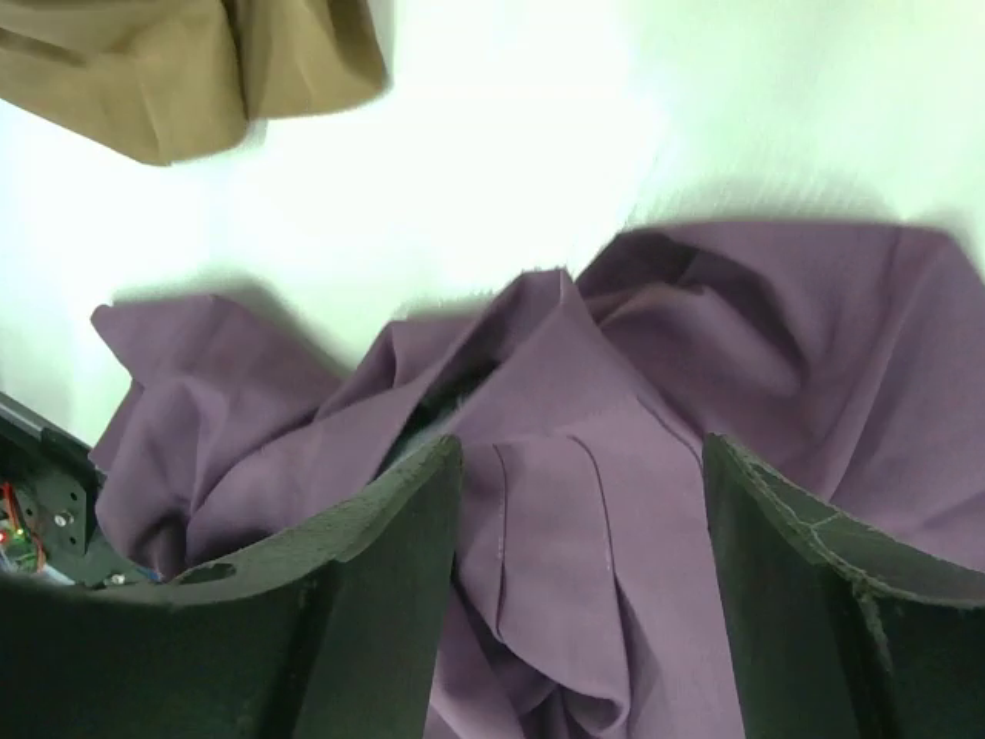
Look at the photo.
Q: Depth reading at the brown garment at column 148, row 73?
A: 28.2 cm
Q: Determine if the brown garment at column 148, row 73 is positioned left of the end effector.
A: yes
